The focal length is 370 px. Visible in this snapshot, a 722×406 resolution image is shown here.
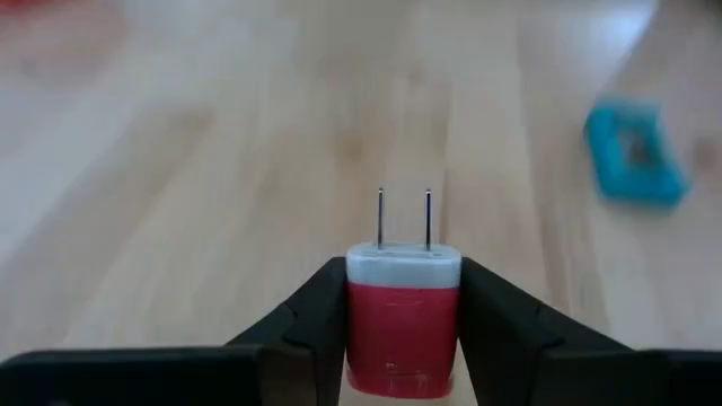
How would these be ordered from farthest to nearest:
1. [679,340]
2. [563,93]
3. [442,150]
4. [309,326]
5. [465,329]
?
[563,93] → [442,150] → [679,340] → [465,329] → [309,326]

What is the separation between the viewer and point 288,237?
0.169m

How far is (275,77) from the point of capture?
0.819 ft

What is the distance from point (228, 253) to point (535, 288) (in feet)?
0.443

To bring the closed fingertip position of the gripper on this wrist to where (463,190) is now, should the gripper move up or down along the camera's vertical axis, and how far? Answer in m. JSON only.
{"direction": "up", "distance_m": 0.028}

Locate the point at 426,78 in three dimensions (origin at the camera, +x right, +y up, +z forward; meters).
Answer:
(0.044, 0.089, 0.253)

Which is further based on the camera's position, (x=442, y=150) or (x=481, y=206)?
(x=442, y=150)

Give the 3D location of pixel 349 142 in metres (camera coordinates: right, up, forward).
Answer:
(-0.009, 0.037, 0.210)

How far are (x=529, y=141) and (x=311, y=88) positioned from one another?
141 mm

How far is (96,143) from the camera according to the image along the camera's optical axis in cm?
20.5

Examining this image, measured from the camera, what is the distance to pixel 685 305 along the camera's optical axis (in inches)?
6.02

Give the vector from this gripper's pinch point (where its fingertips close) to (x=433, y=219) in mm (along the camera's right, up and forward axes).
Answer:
(24, 13, 68)

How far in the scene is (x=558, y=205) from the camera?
0.185 m

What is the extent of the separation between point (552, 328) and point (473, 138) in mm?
166

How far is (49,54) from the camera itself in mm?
261

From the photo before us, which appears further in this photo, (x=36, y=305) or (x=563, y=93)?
(x=563, y=93)

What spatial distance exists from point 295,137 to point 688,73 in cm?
28.9

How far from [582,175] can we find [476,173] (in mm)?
59

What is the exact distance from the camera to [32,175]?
189 mm

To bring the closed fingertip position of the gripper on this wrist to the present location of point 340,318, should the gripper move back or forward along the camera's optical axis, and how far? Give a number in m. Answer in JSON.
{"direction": "back", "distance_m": 0.026}

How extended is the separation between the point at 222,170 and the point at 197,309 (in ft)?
0.254

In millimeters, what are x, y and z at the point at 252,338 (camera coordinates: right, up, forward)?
(-19, -22, 61)

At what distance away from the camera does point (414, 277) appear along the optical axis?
8.5cm

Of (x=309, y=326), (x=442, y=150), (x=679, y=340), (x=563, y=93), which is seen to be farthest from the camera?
(x=563, y=93)

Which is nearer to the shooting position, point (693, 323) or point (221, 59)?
point (693, 323)

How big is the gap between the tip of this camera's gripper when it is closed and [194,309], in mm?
90

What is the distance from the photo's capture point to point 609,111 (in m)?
0.208
